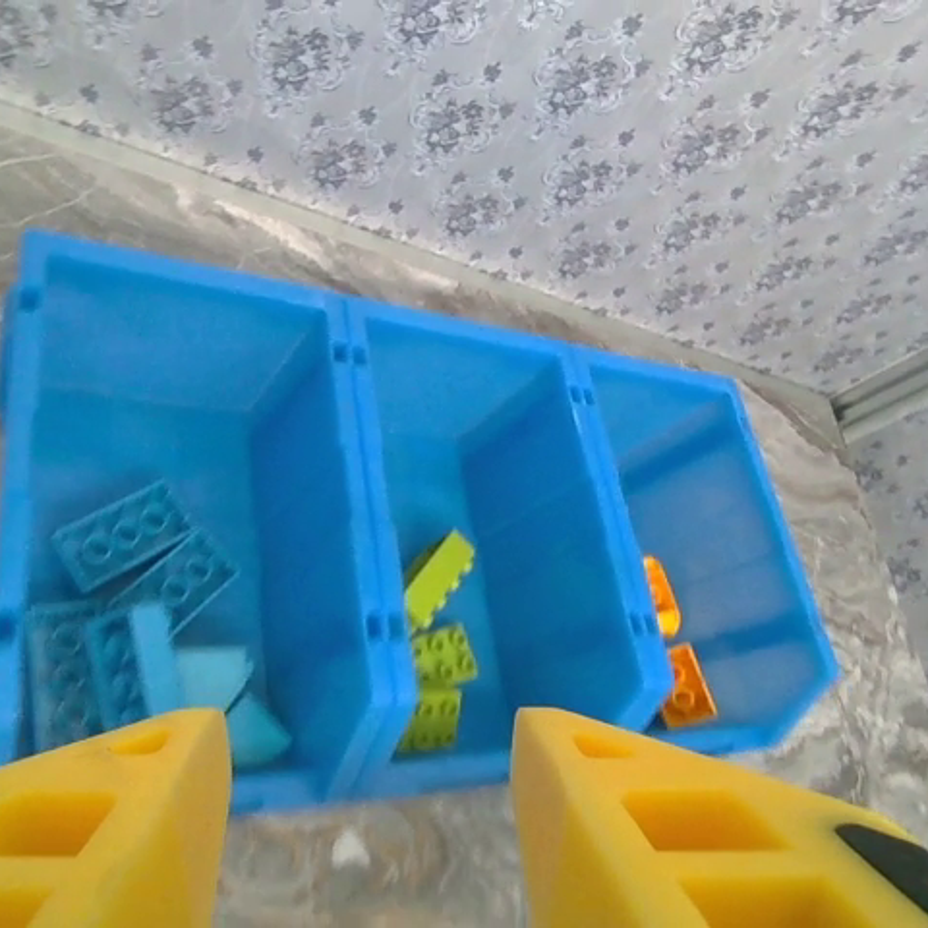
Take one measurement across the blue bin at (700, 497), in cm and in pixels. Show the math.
Actual span ≈ 24.2 cm
Edge pixels: (683, 371), (752, 749)
Span in the image = √((752 - 683)² + (749 - 371)²) = 384 px
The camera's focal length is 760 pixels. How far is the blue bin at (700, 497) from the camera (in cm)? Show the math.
Depth = focal length · actual span / span in the image = 760 · 24.2 / 384 = 47.9 cm
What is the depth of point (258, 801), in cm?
32.0
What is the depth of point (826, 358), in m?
0.784
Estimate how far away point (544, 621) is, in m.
0.440
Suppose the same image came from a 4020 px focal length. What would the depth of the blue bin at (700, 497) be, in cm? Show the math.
Depth = focal length · actual span / span in the image = 4020 · 24.2 / 384 = 253.3 cm
